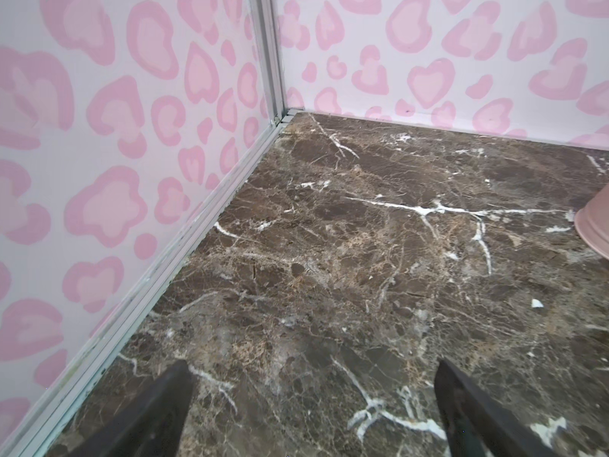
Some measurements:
Let me know whether the tabletop at [350, 237] is farther from the camera than 200 millimeters.
A) Yes
B) No
A) Yes
How far is pixel [43, 400] from me, looking through this camera?
A) 125 millimeters
B) 250 millimeters
C) 499 millimeters
D) 999 millimeters
B) 250 millimeters
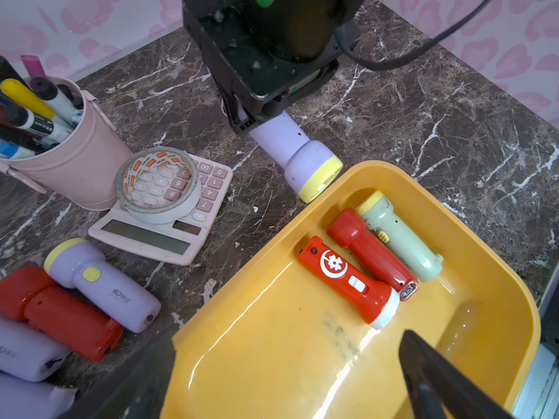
Let me know whether pixel [458, 191] is farther from the camera than 200 millimeters.
A) No
B) Yes
B) Yes
How far is the pink pen cup at [74, 160] from me, looking through this camera?
A) 358 millimeters
B) 154 millimeters
C) 235 millimeters
D) 101 millimeters
C) 235 millimeters
